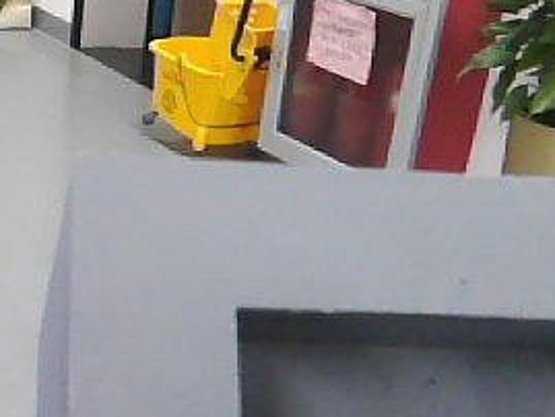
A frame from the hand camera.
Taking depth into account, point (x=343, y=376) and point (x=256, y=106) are 3.4m apart.
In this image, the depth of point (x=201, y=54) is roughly 3.6m.
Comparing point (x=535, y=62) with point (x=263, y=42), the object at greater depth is point (x=263, y=42).
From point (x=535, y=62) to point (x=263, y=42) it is 1.2m.
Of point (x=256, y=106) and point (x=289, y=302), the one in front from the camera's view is point (x=289, y=302).
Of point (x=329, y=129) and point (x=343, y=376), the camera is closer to point (x=343, y=376).
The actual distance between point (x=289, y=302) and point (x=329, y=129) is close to 3.1m.
